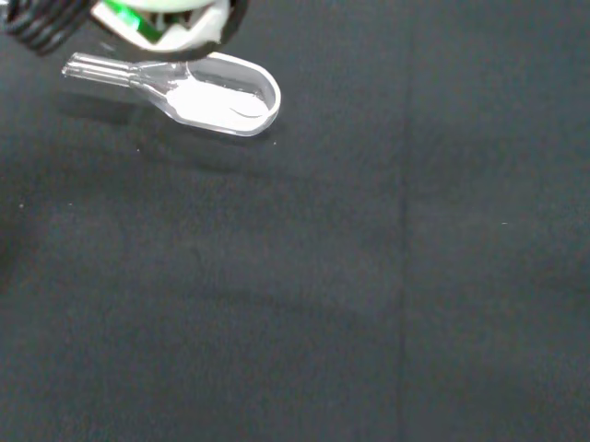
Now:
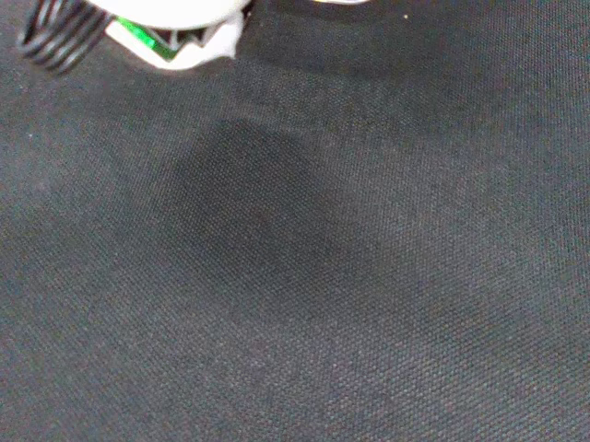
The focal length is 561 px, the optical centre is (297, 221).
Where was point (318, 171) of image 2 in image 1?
[225, 227]
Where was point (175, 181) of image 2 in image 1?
[149, 231]
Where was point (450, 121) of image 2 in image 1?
[293, 201]
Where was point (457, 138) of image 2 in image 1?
[296, 210]
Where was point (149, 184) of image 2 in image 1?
[136, 233]
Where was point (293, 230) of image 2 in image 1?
[211, 257]
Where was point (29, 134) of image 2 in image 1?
[68, 205]
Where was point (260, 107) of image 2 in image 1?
[195, 191]
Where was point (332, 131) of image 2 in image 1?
[233, 205]
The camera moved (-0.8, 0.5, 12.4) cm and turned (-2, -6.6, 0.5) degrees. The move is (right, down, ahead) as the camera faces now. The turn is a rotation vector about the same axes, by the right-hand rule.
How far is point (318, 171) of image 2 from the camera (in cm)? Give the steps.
In image 1: (225, 227)
Lens distortion: small
Corrected for the turn = (225, 227) rotated by (2, 6.6, -0.5) degrees = (290, 208)
Shift in y = 208 - 171 = 37 px
Pixels from centre = 208 - 221 = -13 px
Depth = (focal length × move down - pixels from centre × move ahead) / shift = (561 × 0.5 - (-13) × 12.4) / 37 = (280.5 - (-161.2)) / 37 = 441.7 / 37 = 11.9 cm
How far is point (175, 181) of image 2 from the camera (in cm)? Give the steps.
In image 1: (149, 231)
Lens distortion: small
Corrected for the turn = (149, 231) rotated by (2, 6.6, -0.5) degrees = (216, 212)
Shift in x = 216 - 175 = 41 px
Pixels from centre = 216 - 297 = -81 px
Depth = (focal length × move right - pixels from centre × move ahead) / shift = (561 × (-0.8) - (-81) × 12.4) / 41 = (-448.8 - (-1004.4)) / 41 = 555.6 / 41 = 13.6 cm
